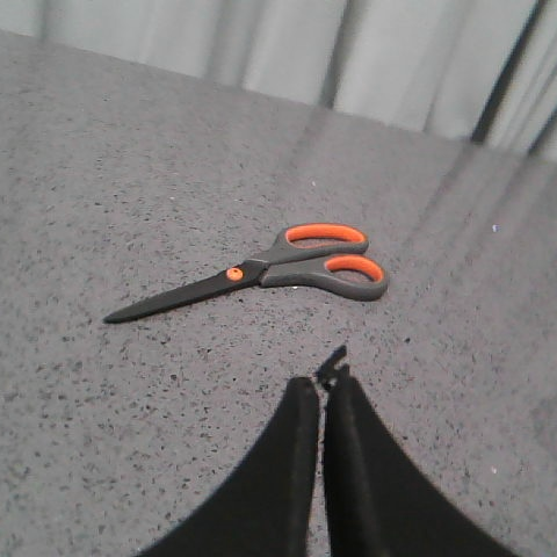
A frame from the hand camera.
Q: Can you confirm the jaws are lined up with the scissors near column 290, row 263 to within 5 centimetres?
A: no
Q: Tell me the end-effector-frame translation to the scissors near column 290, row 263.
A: 1.9 centimetres to the left, 6.3 centimetres down, 24.8 centimetres forward
